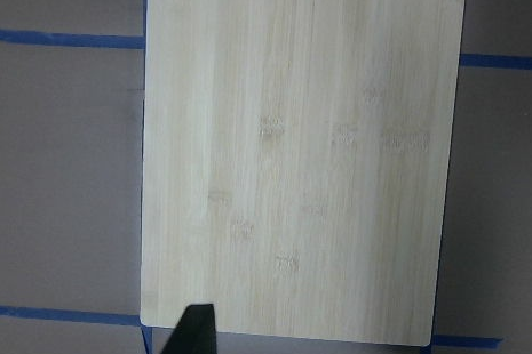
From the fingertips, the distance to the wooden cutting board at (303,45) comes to 11 in.
